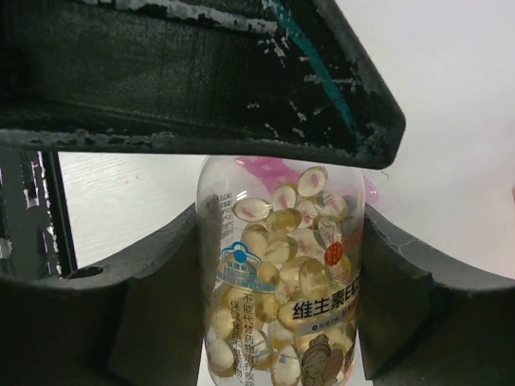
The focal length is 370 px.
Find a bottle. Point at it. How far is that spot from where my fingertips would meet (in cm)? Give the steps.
Where the fingertips would meet: pixel (281, 201), depth ≈ 14.9 cm
Bottle: pixel (281, 220), depth ≈ 9.3 cm
Forward = object depth − fingertip depth = 9.3 − 14.9 = -5.6 cm
Right of the fingertips ≈ 0.1 cm
Down from the fingertips ≈ -0.2 cm
Distance = √(forward² + right² + down²) = √((-5.6)² + 0.1² + (-0.2)²) = 5.6 cm
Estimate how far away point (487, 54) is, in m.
0.41
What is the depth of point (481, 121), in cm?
39.2
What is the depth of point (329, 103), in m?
0.07
